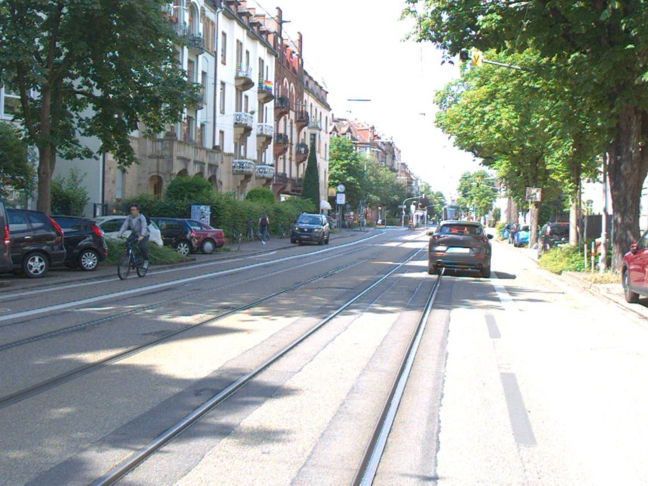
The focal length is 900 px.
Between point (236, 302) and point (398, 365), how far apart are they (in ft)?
22.6

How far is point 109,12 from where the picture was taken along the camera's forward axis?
24.7m

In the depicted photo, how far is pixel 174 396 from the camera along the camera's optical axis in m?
7.41

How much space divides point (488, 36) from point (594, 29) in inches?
218

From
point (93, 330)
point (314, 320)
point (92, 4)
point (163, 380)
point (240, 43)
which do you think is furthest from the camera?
point (240, 43)

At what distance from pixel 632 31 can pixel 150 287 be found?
1211cm

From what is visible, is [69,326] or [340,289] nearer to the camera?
[69,326]

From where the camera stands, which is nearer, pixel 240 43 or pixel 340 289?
pixel 340 289

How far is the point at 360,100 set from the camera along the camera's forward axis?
61761mm

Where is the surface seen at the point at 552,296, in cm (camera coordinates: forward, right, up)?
(1964, 495, -110)

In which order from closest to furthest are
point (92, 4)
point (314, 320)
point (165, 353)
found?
point (165, 353), point (314, 320), point (92, 4)

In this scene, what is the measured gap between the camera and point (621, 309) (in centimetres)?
1732

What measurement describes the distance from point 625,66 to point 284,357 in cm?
1706

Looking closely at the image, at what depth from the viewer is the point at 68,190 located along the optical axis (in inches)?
1746

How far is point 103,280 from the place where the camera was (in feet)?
71.4

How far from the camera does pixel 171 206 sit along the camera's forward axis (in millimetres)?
44212

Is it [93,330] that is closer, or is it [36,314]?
[93,330]

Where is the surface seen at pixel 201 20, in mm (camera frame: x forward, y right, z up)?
(58559, -8117, 13986)

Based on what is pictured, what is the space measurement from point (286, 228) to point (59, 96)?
3301 cm

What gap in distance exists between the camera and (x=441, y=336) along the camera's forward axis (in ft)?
38.9

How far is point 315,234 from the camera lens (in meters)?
50.8

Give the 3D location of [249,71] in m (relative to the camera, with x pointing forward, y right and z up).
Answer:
(69.88, -5.89, 12.81)

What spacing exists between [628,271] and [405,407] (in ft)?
43.9
